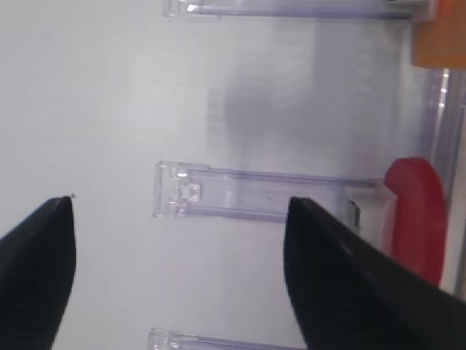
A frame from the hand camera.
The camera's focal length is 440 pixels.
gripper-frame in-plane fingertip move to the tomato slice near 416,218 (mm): right: 121, down: 63
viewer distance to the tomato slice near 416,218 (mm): 226
